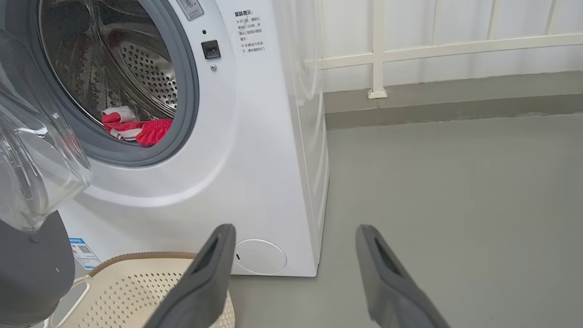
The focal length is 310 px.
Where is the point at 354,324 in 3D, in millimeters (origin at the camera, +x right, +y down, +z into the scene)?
(109, 279, 515)

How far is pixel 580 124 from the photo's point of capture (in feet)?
3.136

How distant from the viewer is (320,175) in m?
0.674

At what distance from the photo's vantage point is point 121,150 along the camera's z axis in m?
0.548

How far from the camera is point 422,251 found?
0.632 m

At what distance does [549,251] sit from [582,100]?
0.749 meters

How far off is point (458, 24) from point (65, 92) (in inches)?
47.68

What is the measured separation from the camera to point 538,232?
2.037 ft

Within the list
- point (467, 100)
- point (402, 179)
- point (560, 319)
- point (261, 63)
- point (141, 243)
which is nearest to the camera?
point (261, 63)

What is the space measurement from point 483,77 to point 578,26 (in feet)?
1.039

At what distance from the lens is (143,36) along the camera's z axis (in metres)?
0.722

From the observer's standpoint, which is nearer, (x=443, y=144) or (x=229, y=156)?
(x=229, y=156)

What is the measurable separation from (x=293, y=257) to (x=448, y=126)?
0.831 metres

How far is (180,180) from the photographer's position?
21.18 inches

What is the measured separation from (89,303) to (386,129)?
102.3cm

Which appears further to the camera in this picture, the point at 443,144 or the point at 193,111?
the point at 443,144

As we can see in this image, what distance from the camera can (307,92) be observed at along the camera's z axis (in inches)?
21.76

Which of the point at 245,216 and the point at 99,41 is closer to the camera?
the point at 245,216

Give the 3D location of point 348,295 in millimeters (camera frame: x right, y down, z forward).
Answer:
(107, 251, 568)

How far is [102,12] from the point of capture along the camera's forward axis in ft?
2.332

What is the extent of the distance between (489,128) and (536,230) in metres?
0.511

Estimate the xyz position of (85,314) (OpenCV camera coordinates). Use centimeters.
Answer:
(-37.5, 27.2, 52.2)

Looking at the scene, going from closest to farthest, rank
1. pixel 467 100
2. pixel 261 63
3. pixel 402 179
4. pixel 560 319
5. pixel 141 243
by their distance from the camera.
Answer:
pixel 261 63 → pixel 560 319 → pixel 141 243 → pixel 402 179 → pixel 467 100
